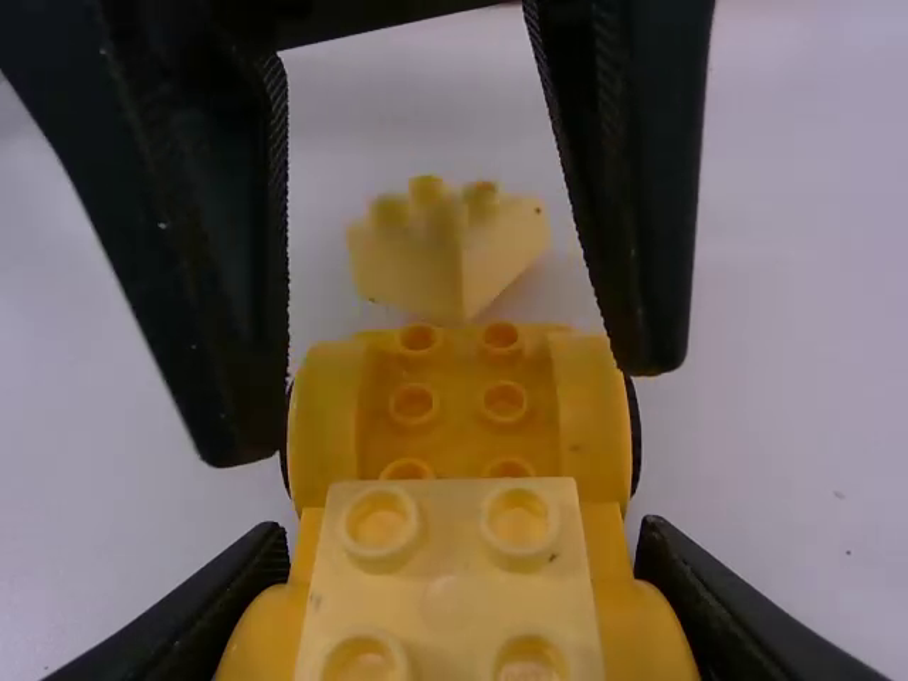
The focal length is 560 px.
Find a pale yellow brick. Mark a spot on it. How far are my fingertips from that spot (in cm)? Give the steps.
Where the fingertips would meet: pixel (459, 551), depth ≈ 9.5 cm
Pale yellow brick: pixel (450, 569), depth ≈ 6.3 cm
Ahead = object depth − fingertip depth = 6.3 − 9.5 = -3.2 cm
Right of the fingertips ≈ -0.1 cm
Down from the fingertips ≈ -0.9 cm
Distance = √(ahead² + right² + down²) = √((-3.2)² + (-0.1)² + (-0.9)²) = 3.3 cm
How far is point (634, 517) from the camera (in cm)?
10.8
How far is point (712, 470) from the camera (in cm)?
11.3
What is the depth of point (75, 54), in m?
0.048
